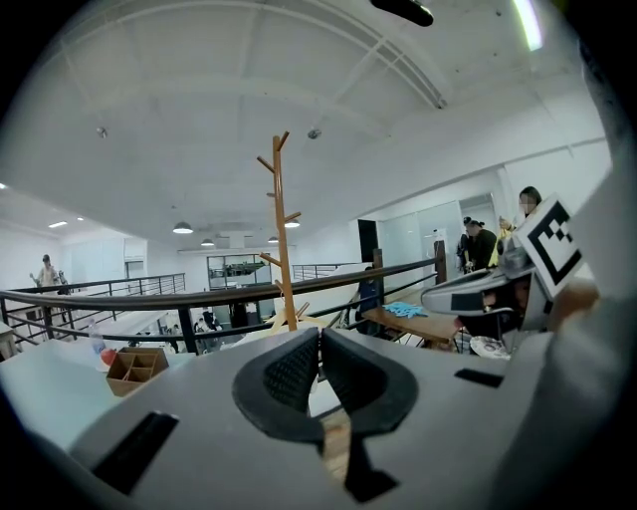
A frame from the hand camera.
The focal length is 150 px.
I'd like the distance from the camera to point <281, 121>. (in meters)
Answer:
2.147 meters
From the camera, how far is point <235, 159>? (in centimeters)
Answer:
281.7 centimeters
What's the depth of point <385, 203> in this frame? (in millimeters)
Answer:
3036 millimeters
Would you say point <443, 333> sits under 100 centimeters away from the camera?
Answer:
yes
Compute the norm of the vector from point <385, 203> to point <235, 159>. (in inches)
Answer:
138.1 inches
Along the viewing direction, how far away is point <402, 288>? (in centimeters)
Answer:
142.2 centimeters
